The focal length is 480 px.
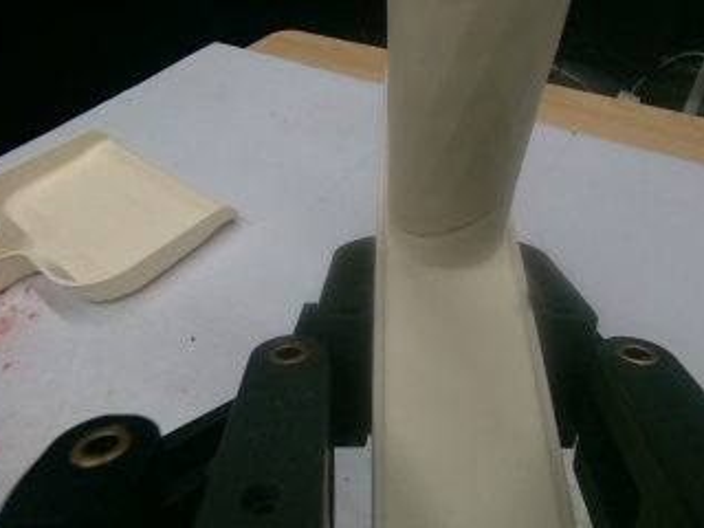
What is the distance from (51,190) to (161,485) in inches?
14.73

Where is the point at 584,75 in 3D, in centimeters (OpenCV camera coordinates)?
(81.6, -66.1, 160.2)

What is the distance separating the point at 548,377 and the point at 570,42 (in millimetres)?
1888

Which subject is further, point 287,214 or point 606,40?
point 606,40

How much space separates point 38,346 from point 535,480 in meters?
0.282

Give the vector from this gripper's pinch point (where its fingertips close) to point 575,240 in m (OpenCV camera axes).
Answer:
(0.110, -0.022, 0.155)

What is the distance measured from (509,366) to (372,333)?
0.023 metres

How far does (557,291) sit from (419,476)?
0.134 ft

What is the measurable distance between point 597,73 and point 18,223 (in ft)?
5.762

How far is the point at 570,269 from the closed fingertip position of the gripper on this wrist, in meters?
0.174

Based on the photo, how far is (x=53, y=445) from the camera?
0.061 metres

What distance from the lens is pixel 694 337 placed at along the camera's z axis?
8.41 inches

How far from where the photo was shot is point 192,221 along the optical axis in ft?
1.062

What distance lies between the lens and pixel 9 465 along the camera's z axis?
22.5 cm

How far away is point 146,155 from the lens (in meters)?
0.389

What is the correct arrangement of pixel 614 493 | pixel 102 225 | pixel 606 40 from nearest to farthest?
pixel 614 493, pixel 102 225, pixel 606 40

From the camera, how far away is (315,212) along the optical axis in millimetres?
314

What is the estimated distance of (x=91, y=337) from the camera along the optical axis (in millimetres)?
268

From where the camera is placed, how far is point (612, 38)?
149.3 cm

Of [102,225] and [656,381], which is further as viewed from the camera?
[102,225]

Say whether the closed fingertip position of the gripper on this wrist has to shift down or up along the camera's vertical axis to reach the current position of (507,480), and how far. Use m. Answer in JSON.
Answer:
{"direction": "down", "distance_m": 0.021}

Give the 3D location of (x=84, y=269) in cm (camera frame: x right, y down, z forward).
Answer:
(-16.2, 0.3, 30.6)

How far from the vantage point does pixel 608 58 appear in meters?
1.539

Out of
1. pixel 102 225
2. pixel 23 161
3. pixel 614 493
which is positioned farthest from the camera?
pixel 23 161

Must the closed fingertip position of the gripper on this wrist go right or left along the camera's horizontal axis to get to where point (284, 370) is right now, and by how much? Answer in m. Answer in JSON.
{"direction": "left", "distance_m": 0.029}

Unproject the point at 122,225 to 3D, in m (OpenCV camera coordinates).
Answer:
(-0.151, -0.025, 0.331)

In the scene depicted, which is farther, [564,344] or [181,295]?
[181,295]
